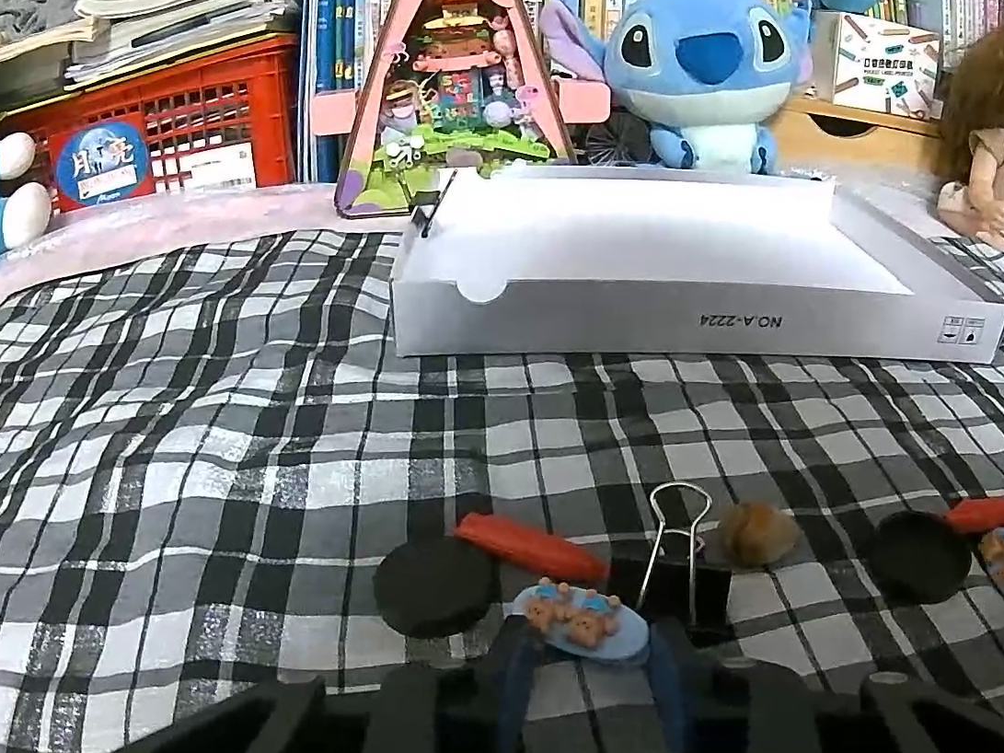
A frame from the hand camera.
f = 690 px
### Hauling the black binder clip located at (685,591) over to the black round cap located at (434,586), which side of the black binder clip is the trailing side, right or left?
right

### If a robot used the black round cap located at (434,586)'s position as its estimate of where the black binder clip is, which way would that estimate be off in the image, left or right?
left

